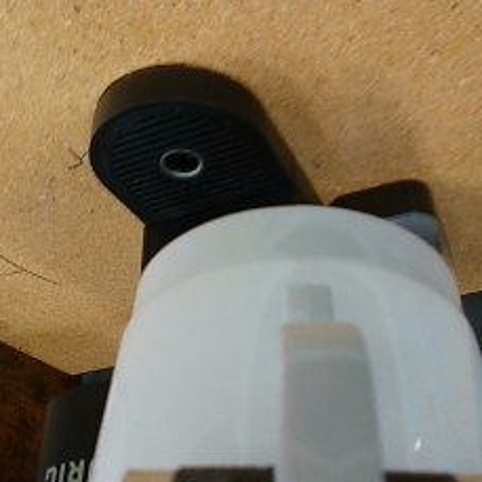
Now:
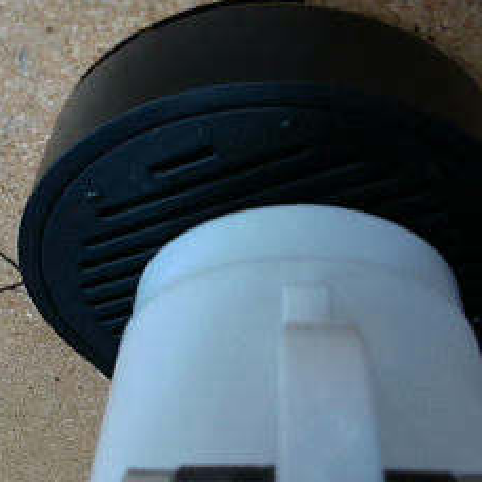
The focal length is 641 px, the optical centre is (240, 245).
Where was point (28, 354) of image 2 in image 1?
[79, 198]
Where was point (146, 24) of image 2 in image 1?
[129, 72]
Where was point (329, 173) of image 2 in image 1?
[195, 123]
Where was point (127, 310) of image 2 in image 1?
[128, 172]
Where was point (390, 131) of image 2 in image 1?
[211, 111]
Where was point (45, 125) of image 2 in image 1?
[93, 101]
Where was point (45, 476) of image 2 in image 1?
[82, 270]
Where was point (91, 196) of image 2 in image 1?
[116, 130]
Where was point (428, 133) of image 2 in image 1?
[222, 111]
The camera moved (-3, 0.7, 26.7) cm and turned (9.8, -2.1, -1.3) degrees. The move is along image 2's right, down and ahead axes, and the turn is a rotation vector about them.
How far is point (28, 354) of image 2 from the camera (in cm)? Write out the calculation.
In image 1: (79, 198)
Lens distortion: small
Without the rotation = (79, 198) rotated by (-9.8, 2.1, 1.3) degrees = (103, 304)
Disparity in x = 103 − 28 = 75 px
Pixels from centre = 103 − 240 = -137 px
Depth = (focal length × move right − pixels from centre × move ahead) / disparity = (641 × (-3) − (-137) × 26.7) / 75 = (-1923 − (-3657.9)) / 75 = 1734.9 / 75 = 23.1 cm
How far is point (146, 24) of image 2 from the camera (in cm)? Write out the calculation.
In image 1: (129, 72)
Lens distortion: small
Without the rotation = (129, 72) rotated by (-9.8, 2.1, 1.3) degrees = (159, 184)
Disparity in y = 184 − 24 = 160 px
Pixels from centre = 184 − 245 = -61 px
Depth = (focal length × move down − pixels from centre × move ahead) / disparity = (641 × 0.7 − (-61) × 26.7) / 160 = (448.7 − (-1628.7)) / 160 = 2077.4 / 160 = 13.0 cm
